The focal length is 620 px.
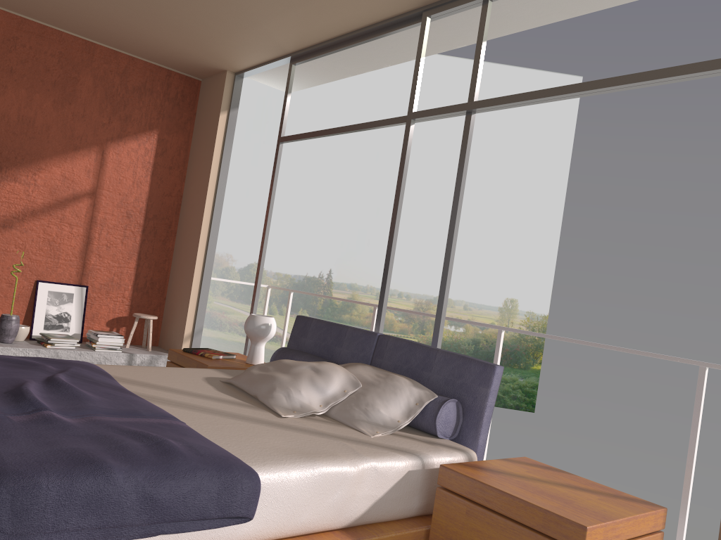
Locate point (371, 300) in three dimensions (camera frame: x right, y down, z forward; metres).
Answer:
(0.40, 1.13, 23.11)

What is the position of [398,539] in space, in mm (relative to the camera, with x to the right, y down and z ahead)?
(142, 1015, 2348)

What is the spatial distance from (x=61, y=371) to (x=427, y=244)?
2069cm

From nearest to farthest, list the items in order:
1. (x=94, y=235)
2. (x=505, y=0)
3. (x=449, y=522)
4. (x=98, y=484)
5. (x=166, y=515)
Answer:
(x=98, y=484) < (x=166, y=515) < (x=449, y=522) < (x=505, y=0) < (x=94, y=235)

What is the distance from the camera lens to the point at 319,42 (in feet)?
16.9

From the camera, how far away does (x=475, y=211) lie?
915 inches

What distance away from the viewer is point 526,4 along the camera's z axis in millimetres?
4008

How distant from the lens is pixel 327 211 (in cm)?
2320

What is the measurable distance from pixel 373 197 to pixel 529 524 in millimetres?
21418

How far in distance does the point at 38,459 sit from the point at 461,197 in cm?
278

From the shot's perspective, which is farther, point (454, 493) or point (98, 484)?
point (454, 493)

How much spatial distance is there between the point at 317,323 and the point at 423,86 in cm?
2085

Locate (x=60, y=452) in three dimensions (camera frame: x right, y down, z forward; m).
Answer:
(-0.85, 0.52, 1.77)

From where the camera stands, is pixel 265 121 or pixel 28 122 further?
pixel 265 121

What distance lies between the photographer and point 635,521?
214 cm

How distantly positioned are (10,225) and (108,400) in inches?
154

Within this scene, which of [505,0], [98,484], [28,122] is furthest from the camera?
[28,122]

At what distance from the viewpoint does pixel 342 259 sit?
75.9 ft

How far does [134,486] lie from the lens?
67.6 inches

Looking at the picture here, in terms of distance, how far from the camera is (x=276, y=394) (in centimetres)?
297

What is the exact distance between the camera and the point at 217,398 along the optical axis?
299 centimetres

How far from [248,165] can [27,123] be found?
1779 centimetres

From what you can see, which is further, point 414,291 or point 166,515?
point 414,291
